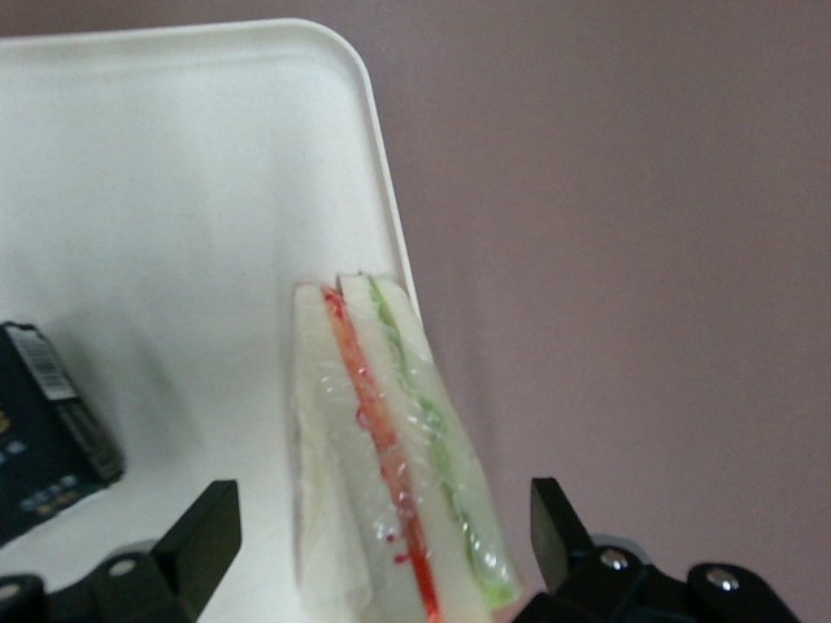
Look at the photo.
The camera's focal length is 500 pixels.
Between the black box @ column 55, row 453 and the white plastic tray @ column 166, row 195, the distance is 113 mm.
